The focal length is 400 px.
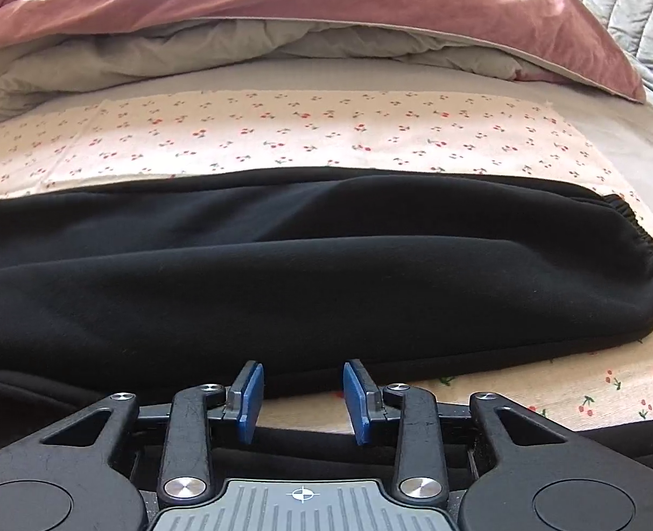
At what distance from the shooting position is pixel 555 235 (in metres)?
0.247

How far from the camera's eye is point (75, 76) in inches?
16.67

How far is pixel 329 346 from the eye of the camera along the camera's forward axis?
181 millimetres

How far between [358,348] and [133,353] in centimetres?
10.3

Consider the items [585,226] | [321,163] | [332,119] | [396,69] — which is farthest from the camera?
[396,69]

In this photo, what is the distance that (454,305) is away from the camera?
193mm

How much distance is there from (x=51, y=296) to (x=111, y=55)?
42.4 cm

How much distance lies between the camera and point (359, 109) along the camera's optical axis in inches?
16.09

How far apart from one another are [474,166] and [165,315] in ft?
0.920

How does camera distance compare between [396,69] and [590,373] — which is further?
[396,69]

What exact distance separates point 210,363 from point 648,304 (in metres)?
0.275

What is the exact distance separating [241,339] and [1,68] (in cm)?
59.7

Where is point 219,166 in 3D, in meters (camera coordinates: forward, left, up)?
(0.313, 0.086, 0.081)

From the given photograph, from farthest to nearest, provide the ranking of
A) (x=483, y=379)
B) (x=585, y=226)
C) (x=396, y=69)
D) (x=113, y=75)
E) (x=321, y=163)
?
(x=396, y=69), (x=113, y=75), (x=321, y=163), (x=585, y=226), (x=483, y=379)

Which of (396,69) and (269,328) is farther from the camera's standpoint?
(396,69)

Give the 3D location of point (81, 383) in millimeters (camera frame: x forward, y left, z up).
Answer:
(154, 112, -54)

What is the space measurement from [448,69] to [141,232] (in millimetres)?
493

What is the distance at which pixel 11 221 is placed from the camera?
240 millimetres

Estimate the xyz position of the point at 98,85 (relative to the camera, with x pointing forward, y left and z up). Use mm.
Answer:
(441, 305, 246)

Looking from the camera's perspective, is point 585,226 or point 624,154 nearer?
point 585,226

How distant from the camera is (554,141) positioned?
0.384 meters

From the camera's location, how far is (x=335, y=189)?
0.256m

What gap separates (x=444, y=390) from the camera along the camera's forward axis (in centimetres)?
18.4
